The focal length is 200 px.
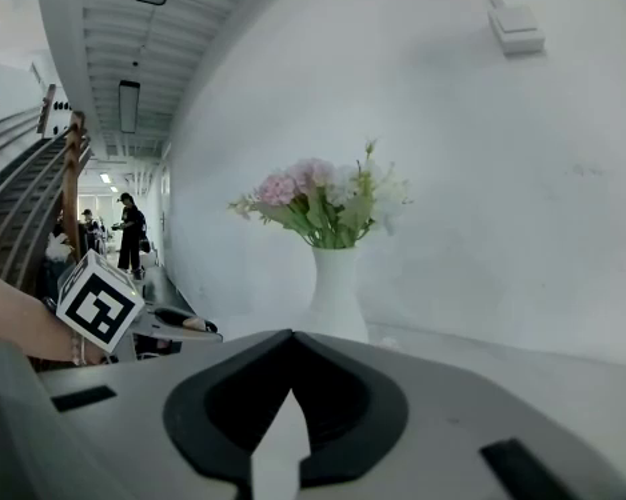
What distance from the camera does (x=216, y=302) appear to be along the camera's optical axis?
1.311m

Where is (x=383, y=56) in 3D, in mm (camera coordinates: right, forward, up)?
(187, 355, 460)

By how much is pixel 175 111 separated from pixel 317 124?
9.359 ft

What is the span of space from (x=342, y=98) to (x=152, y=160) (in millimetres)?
4342

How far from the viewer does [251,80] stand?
28.65 inches

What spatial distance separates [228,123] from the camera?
0.915 m

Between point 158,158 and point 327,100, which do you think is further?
point 158,158

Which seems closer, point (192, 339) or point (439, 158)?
point (192, 339)

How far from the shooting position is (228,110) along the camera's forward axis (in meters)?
0.907

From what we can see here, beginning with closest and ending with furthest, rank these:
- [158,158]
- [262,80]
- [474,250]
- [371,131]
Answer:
[474,250], [371,131], [262,80], [158,158]

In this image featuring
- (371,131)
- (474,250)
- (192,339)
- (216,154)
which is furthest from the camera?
(216,154)

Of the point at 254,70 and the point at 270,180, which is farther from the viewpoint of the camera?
the point at 254,70

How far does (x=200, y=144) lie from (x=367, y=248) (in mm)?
1481

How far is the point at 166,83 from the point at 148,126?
3.570 feet

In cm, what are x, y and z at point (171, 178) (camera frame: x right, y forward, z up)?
(-183.6, 214.2, 92.3)

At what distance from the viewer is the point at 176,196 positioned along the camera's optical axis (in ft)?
6.447

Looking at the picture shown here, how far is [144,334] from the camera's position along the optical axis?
15.7cm

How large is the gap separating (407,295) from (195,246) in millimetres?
1641

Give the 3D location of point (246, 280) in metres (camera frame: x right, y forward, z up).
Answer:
(-0.321, 0.943, -0.153)

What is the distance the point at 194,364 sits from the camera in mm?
66

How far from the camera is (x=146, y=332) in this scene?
0.520ft

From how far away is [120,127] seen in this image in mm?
1622

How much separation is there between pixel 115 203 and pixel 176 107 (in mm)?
3200
